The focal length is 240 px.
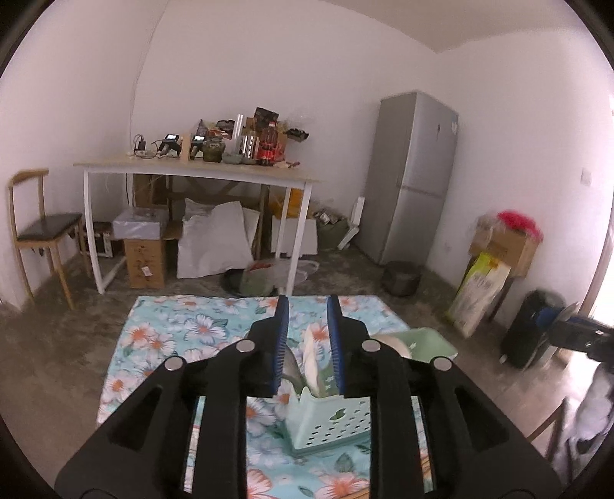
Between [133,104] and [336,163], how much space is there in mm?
2267

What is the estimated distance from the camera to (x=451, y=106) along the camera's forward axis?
1.90 meters

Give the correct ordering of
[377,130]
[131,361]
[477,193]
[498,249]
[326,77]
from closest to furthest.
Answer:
[131,361] → [498,249] → [477,193] → [326,77] → [377,130]

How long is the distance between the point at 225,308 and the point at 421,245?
217.6 centimetres

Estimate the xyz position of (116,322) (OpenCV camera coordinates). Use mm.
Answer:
(-947, 387, 828)

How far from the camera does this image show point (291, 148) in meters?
2.12

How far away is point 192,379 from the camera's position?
6.3 centimetres

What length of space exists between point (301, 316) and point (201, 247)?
114.6cm

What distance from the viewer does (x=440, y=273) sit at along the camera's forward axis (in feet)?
7.03

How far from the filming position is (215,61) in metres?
1.64

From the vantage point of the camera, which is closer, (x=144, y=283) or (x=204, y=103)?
(x=144, y=283)

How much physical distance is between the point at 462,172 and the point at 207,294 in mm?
2406

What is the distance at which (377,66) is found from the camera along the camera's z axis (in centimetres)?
198.3

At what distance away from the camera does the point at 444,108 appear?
1.67 m

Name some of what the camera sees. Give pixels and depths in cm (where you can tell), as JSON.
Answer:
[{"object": "wooden chair", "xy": [42, 230]}, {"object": "white spoon", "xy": [313, 357]}, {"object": "flowery blue tablecloth", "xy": [161, 334], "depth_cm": 32.3}, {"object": "cluttered white tabletop", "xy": [191, 169], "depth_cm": 87.2}, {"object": "pale green perforated utensil basket", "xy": [329, 426], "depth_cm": 18.6}, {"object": "grey fridge", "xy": [415, 177], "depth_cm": 187.3}]

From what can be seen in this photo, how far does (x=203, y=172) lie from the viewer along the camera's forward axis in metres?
0.90

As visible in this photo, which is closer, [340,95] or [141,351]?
[141,351]

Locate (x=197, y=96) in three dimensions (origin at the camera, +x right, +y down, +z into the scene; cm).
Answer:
(-104.8, -140.2, 173.6)
